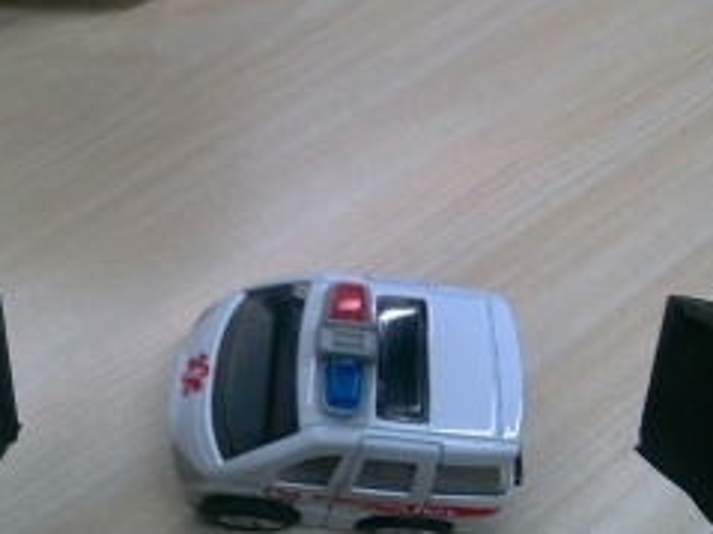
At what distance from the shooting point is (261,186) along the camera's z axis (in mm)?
167

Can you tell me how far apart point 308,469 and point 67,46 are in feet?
0.484

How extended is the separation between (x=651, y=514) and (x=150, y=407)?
0.347 feet

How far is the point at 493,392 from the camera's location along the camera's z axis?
0.358 ft

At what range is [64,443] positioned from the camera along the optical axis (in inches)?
4.97

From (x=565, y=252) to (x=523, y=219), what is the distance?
0.043ft

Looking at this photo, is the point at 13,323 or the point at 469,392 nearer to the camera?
the point at 469,392

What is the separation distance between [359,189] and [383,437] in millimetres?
84

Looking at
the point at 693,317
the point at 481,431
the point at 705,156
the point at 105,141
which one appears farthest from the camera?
the point at 705,156

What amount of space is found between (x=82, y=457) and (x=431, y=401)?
0.238 feet

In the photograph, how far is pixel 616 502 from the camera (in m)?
0.139

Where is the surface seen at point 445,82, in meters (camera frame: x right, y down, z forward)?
(0.025, -0.054, 0.196)

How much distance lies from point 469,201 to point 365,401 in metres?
0.085

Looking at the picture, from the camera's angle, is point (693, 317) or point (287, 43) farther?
point (287, 43)

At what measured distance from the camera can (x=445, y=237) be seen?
6.58 inches

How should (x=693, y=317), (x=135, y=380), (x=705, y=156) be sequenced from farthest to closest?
(x=705, y=156)
(x=135, y=380)
(x=693, y=317)

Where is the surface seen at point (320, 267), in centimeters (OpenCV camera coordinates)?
(-0.9, 0.0, 15.7)

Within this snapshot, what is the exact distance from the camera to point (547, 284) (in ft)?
0.539

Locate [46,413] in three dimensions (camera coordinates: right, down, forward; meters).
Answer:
(-0.065, 0.031, 0.129)

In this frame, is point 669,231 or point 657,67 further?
point 657,67

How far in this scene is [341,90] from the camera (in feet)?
0.618

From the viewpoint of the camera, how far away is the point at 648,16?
0.222 m

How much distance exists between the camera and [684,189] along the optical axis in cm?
18.6
